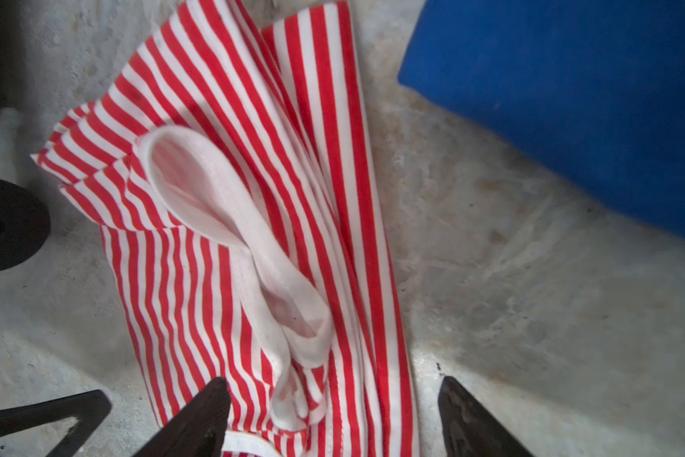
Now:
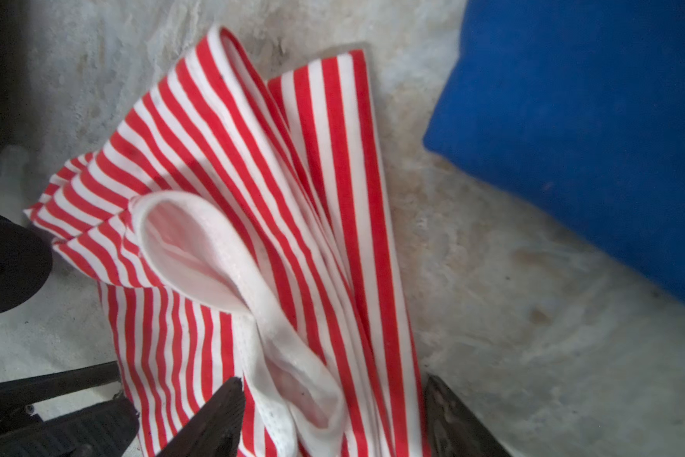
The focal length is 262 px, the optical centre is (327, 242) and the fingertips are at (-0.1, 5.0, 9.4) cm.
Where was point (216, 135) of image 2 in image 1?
[215, 77]
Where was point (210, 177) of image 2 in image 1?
[209, 120]
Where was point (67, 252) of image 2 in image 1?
[74, 194]
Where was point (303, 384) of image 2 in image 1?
[295, 307]
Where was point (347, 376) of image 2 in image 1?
[334, 296]
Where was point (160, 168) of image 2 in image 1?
[162, 112]
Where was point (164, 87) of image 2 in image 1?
[167, 29]
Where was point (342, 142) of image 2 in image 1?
[328, 83]
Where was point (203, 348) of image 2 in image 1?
[203, 284]
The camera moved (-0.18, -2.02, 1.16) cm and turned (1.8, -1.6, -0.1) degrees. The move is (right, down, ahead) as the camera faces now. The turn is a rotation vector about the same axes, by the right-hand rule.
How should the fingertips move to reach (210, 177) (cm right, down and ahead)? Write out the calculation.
Same point in image 1: (209, 120)
Lens distortion: small
With the camera's turn undone = (209, 120) rotated by (-1.8, 1.6, 0.1) degrees = (219, 131)
Disparity in y = 131 − 177 = -46 px
Pixels from centre = 131 − 242 = -111 px
Depth = (focal length × move down − pixels from centre × move ahead) ÷ disparity = (262 × (-2.02) − (-111) × 1.16) ÷ (-46) = (-529.24 − (-128.76)) ÷ (-46) = -400.48 ÷ (-46) = 8.7 cm
Right of the camera ≈ -3.9 cm
Down from the camera ≈ -2.0 cm
Offset = (right, down, depth) − fingertips = (-3.9, -2.0, 8.7) − (-0.1, 5.0, 9.4) = (-3.8, -7.0, -0.7) cm
Between the fingers? no
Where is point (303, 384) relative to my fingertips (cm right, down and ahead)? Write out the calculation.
Same point in image 1: (295, 307)
Lens distortion: small
With the camera's turn undone = (295, 307) rotated by (-1.8, 1.6, 0.1) degrees = (302, 316)
Disparity in y = 316 − 384 = -68 px
Pixels from centre = 316 − 242 = 74 px
Depth = (focal length × move down − pixels from centre × move ahead) ÷ disparity = (262 × (-2.02) − 74 × 1.16) ÷ (-68) = (-529.24 − 85.84) ÷ (-68) = -615.08 ÷ (-68) = 9.0 cm
Right of the camera ≈ -0.8 cm
Down from the camera ≈ 4.6 cm
Offset = (right, down, depth) − fingertips = (-0.8, 4.6, 9.0) − (-0.1, 5.0, 9.4) = (-0.7, -0.4, -0.4) cm
Between the fingers? yes
